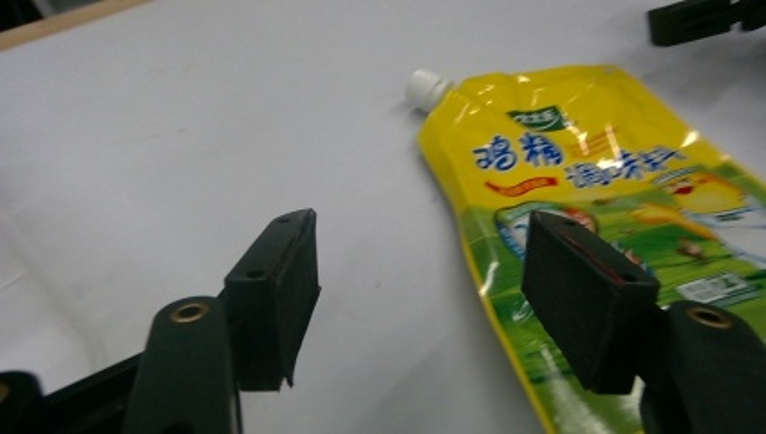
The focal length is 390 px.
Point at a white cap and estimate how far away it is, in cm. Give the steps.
Location: (429, 85)
Edges: (408, 81), (442, 98)
Size in the image = sqrt((442 - 408)**2 + (98 - 81)**2) = 38 px
True size ~ 2.2 cm
Depth = focal length * true size / size in the image = 390 * 2.2 / 38 = 22.6 cm
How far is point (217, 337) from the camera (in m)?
0.06
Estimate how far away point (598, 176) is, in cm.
19.3
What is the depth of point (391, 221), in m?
0.18
